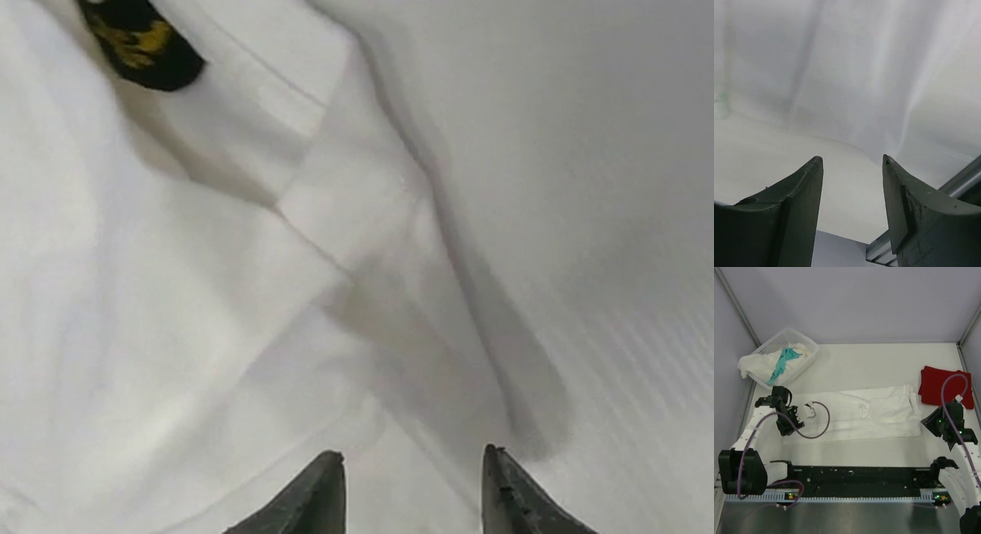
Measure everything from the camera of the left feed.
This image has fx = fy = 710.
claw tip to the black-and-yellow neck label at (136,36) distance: 5.7 in.
